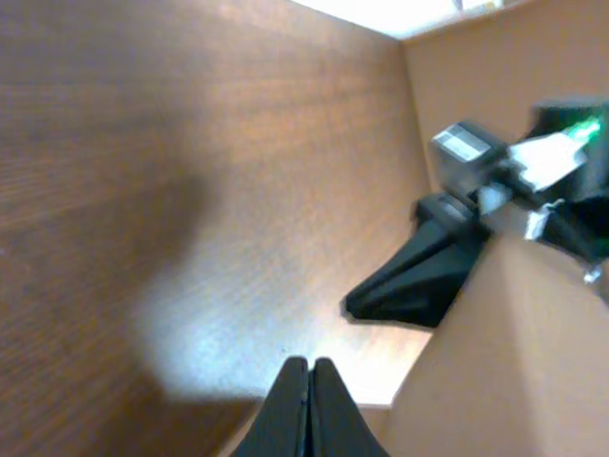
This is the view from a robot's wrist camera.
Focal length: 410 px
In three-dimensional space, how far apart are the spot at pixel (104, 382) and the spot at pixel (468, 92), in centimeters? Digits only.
86.8
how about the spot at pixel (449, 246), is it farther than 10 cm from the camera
yes
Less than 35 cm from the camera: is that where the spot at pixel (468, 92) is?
no
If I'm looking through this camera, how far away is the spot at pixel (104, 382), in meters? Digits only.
0.208
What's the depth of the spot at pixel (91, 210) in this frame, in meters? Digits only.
0.214
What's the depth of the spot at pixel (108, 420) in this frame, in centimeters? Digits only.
20.7
